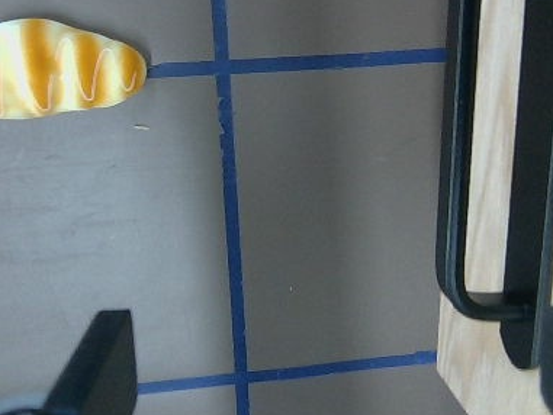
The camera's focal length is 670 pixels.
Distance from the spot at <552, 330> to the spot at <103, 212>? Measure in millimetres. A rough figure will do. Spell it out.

Three hundred sixty-four millimetres

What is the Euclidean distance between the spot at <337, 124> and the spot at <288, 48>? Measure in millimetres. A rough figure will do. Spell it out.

Sixty-three millimetres

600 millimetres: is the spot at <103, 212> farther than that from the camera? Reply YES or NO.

NO

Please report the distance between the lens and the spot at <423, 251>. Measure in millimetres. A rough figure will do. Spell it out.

Four hundred ninety-nine millimetres

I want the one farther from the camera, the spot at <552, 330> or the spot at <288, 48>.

The spot at <288, 48>

